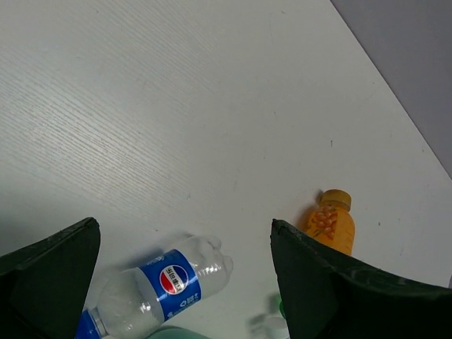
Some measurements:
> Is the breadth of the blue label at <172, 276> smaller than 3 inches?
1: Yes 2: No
1
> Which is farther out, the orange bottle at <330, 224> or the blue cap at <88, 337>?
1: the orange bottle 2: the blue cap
1
